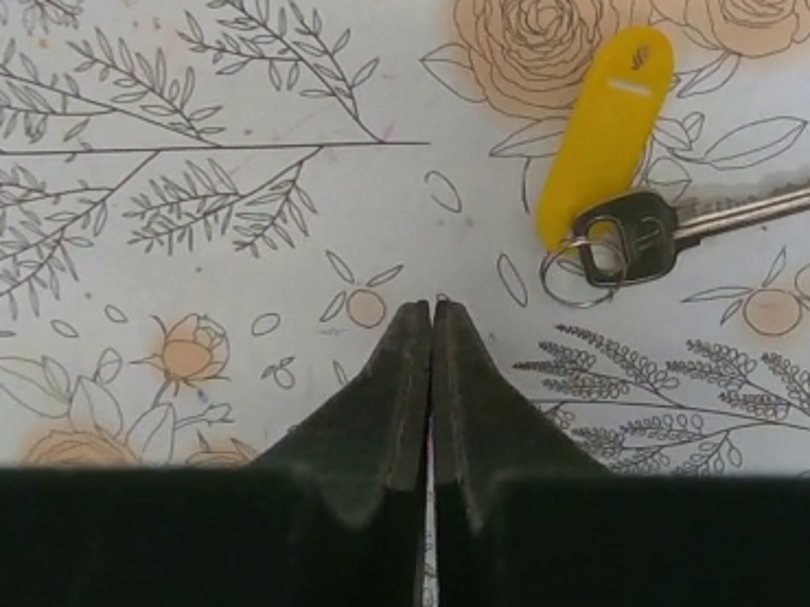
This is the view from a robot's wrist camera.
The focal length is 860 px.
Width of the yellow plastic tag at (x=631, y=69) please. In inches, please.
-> 0.7 in
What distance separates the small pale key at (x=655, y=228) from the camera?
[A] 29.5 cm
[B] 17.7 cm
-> B
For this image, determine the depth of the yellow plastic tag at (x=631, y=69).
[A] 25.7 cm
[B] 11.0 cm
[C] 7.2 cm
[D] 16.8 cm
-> D
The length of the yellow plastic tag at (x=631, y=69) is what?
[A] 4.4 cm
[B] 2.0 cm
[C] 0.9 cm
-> A
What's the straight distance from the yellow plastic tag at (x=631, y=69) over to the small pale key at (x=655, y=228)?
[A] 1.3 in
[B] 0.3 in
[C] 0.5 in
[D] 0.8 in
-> A
